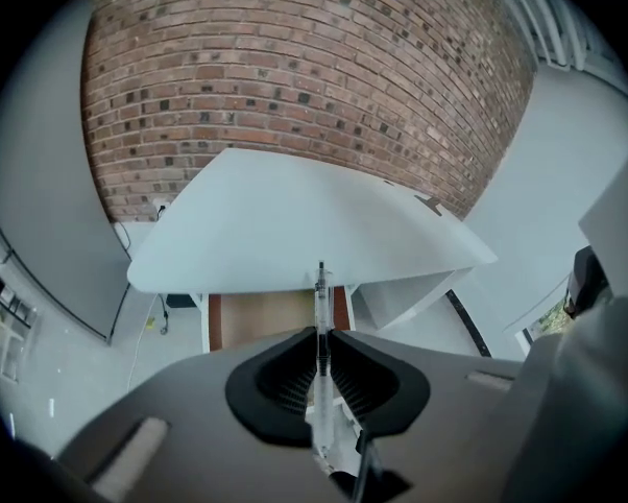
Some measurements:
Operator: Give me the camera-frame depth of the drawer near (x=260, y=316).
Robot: 36.1 centimeters
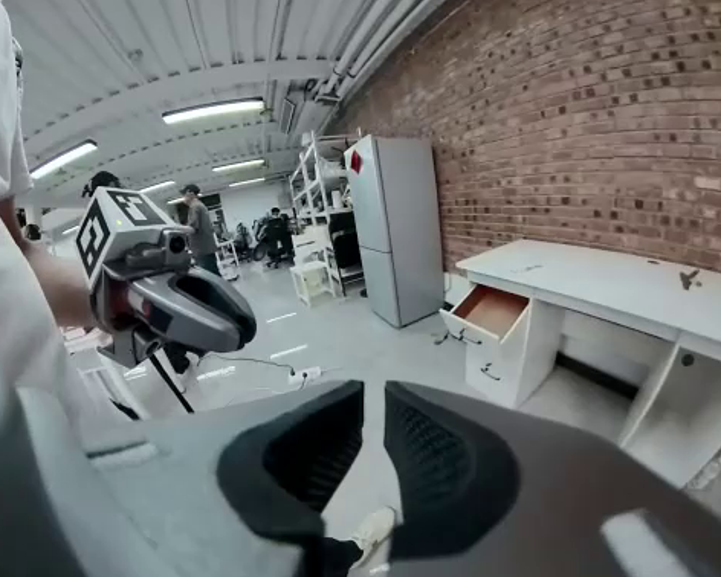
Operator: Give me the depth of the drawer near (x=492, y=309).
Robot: 100.5 centimeters
